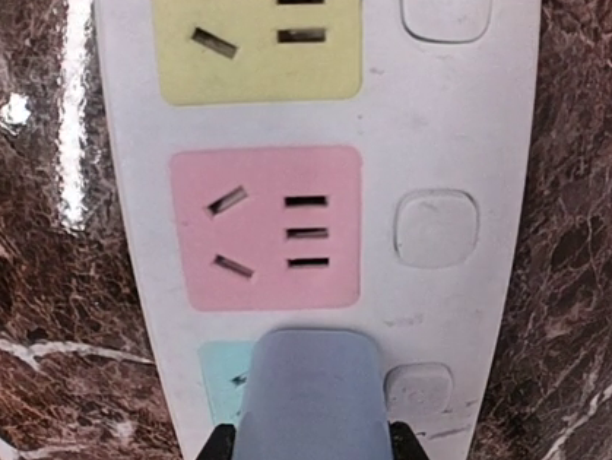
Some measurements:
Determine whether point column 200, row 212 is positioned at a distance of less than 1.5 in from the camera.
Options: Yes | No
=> No
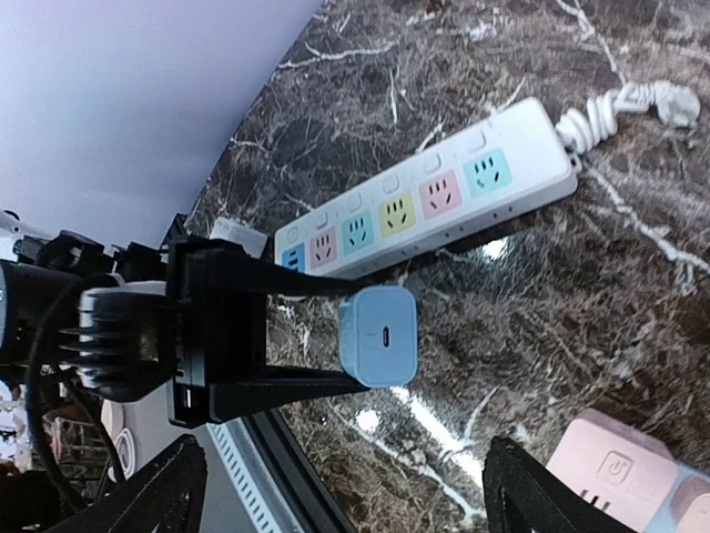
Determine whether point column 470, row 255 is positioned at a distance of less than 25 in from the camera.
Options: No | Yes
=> Yes
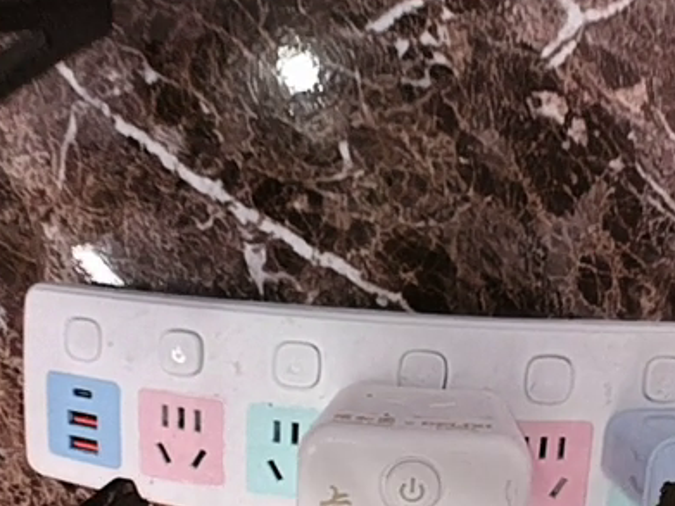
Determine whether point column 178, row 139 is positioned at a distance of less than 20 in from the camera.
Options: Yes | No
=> Yes
